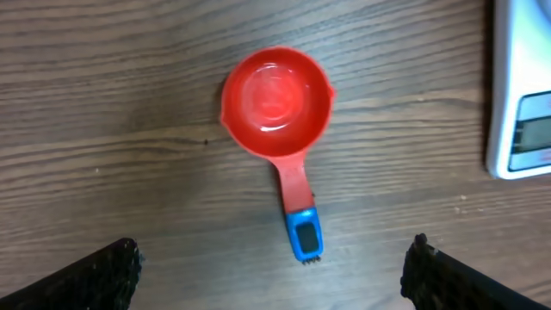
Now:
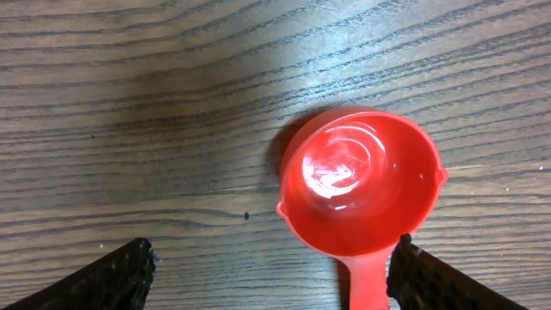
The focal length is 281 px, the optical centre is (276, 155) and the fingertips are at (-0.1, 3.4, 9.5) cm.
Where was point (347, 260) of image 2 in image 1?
[276, 161]
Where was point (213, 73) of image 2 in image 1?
[176, 34]
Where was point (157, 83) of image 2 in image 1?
[134, 42]
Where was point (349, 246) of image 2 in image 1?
[277, 150]
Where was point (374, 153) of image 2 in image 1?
[292, 85]
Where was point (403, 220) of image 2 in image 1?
[312, 129]
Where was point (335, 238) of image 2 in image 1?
[268, 146]
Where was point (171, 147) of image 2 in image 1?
[147, 90]
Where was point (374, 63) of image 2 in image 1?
[291, 24]
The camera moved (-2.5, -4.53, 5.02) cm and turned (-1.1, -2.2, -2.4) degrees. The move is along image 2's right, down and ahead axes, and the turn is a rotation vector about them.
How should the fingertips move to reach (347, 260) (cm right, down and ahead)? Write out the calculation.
In image 1: (276, 161)
Lens distortion: small
Without the rotation = (276, 161) rotated by (1.1, 2.2, 2.4) degrees = (287, 156)
Parallax in y = 156 - 260 = -104 px
Pixels from centre = 156 - 155 = 1 px
Depth = (focal length · move down - pixels from centre · move ahead) / parallax = (281 · (-4.53) - 1 · 5.02) / (-104) = (-1272.93 - 5.02) / (-104) = -1277.95 / (-104) = 12.3 cm
Right of the camera = (x - centre x) · depth / focal length = (347 - 276) · 12.3 / 281 = 3.1 cm
Down from the camera = (y - centre y) · depth / focal length = (260 - 155) · 12.3 / 281 = 4.6 cm
From the fingertips = (right, down, depth) - fingertips = (3.1, 4.6, 12.3) - (-0.1, 3.4, 9.5) = (3.2, 1.2, 2.8) cm
If I closed now, would that point be between the fingertips? no
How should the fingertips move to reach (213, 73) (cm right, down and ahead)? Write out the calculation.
In image 1: (176, 34)
Lens distortion: small
Without the rotation = (176, 34) rotated by (1.1, 2.2, 2.4) degrees = (192, 25)
Parallax in y = 25 - 73 = -48 px
Pixels from centre = 25 - 155 = -130 px
Depth = (focal length · move down - pixels from centre · move ahead) / parallax = (281 · (-4.53) - (-130) · 5.02) / (-48) = (-1272.93 - (-652.6)) / (-48) = -620.33 / (-48) = 12.9 cm
Right of the camera = (x - centre x) · depth / focal length = (213 - 276) · 12.9 / 281 = -2.9 cm
Down from the camera = (y - centre y) · depth / focal length = (73 - 155) · 12.9 / 281 = -3.8 cm
From the fingertips = (right, down, depth) - fingertips = (-2.9, -3.8, 12.9) - (-0.1, 3.4, 9.5) = (-2.8, -7.2, 3.4) cm
If I closed now, would that point be between the fingertips? no
